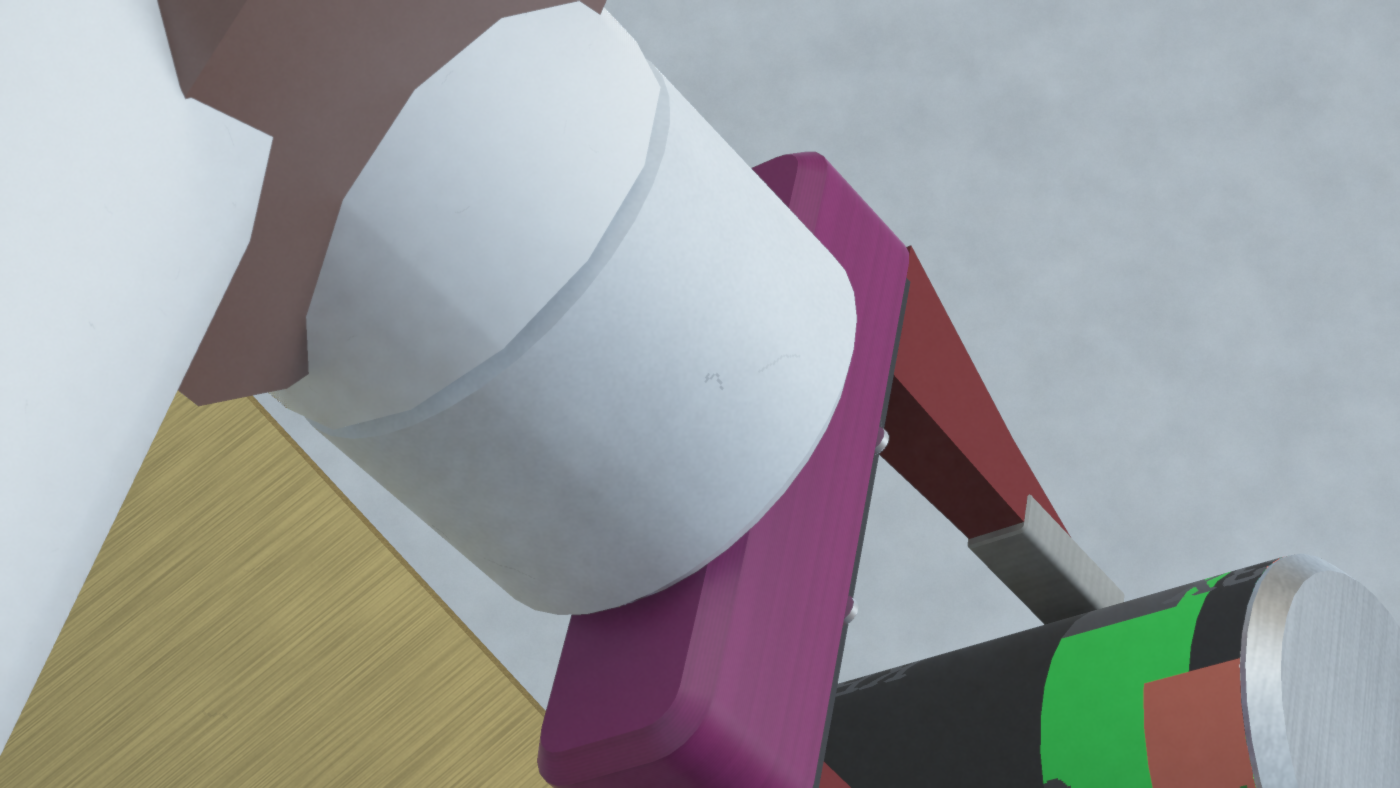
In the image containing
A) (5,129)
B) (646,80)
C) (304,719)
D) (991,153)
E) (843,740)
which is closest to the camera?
(5,129)

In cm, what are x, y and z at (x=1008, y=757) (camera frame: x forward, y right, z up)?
(43.8, 5.2, -6.1)

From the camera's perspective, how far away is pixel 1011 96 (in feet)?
5.46

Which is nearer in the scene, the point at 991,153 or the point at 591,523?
the point at 591,523

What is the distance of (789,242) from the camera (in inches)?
14.87

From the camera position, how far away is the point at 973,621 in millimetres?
1511

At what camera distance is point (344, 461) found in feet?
5.10

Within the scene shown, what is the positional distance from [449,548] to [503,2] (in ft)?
3.97

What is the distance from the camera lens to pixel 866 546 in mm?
1531

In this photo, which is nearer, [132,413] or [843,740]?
[132,413]

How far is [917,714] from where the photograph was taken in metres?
0.46

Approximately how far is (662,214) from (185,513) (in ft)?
1.27

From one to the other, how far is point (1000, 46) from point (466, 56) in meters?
1.38

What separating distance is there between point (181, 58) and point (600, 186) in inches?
3.07

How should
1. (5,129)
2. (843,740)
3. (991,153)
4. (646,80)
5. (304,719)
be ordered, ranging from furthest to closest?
(991,153), (304,719), (843,740), (646,80), (5,129)

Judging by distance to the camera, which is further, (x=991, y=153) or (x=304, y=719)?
(x=991, y=153)

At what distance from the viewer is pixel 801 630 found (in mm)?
384

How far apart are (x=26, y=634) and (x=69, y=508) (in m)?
0.01

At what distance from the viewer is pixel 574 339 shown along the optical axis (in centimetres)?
35.0

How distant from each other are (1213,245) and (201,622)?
1.03m

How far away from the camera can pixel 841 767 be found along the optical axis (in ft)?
1.51

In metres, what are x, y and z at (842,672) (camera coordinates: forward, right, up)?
(1.497, 0.081, -0.159)

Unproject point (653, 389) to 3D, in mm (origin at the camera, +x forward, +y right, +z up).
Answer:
(357, -6, 1)
